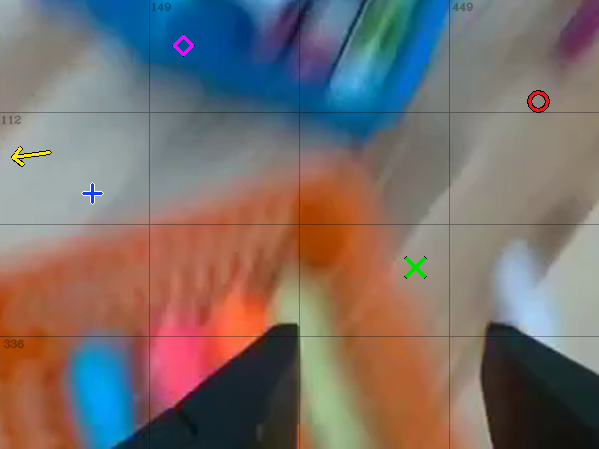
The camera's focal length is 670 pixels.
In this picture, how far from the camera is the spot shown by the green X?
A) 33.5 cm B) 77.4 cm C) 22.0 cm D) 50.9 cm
C
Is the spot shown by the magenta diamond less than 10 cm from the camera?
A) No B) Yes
A
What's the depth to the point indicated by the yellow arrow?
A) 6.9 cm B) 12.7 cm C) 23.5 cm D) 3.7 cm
C
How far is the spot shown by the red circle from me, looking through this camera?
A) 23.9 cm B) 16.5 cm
A
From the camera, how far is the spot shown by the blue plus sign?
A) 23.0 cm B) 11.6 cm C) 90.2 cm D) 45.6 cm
A
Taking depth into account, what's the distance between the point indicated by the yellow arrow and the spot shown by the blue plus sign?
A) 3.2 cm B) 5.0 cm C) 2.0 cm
A
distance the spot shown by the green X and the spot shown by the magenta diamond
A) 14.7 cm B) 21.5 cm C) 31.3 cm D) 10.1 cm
D
